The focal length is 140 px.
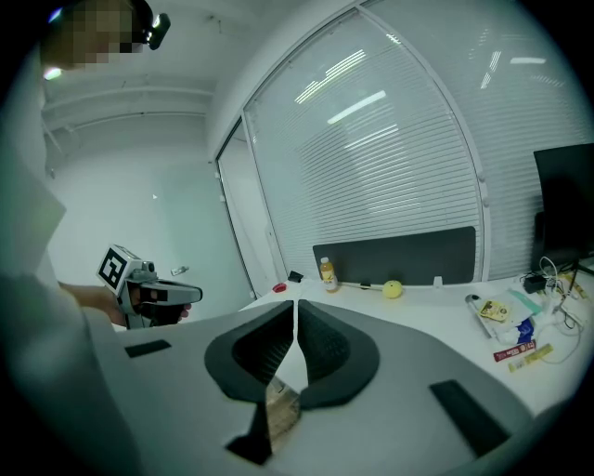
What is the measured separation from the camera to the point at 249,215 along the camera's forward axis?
6.128 feet

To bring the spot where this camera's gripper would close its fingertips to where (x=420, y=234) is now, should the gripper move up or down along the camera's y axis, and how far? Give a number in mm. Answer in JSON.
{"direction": "up", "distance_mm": 59}

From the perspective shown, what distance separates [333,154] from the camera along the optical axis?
616 mm

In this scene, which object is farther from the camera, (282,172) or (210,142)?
(210,142)

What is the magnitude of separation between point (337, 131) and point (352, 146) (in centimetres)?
11.3

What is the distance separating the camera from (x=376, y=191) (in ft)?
1.755

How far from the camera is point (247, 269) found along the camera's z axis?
5.934ft

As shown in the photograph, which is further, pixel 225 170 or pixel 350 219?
pixel 225 170

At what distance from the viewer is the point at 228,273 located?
1638mm

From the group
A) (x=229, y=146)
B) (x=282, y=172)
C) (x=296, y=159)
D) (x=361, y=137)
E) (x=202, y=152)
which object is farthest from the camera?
(x=202, y=152)

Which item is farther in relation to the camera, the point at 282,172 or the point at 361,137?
the point at 282,172

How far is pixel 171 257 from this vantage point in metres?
1.264

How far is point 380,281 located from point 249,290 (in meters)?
1.653

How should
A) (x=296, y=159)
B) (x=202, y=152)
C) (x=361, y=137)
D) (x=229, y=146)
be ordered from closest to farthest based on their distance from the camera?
(x=361, y=137) → (x=296, y=159) → (x=229, y=146) → (x=202, y=152)

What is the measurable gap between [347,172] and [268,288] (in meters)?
1.981

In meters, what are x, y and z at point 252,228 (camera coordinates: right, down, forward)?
(-0.642, -0.115, 1.924)

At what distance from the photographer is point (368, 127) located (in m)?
0.473

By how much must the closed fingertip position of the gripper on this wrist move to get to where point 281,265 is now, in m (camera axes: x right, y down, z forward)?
(-0.127, 0.177, 0.993)

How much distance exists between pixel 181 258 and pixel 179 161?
1240 mm

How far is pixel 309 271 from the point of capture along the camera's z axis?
0.908m

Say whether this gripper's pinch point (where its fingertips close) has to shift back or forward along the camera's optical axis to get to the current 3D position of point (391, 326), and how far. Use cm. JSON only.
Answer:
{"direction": "back", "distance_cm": 4.4}

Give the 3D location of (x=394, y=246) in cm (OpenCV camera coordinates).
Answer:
(39.9, 4.3, 51.7)

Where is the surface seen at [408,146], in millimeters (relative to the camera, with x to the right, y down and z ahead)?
(420, -343, 399)

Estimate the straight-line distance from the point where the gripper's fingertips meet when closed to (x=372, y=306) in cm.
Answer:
55.1

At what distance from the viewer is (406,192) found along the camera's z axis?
45.5cm

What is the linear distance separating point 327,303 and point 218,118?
217.1 cm

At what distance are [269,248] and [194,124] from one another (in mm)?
2226
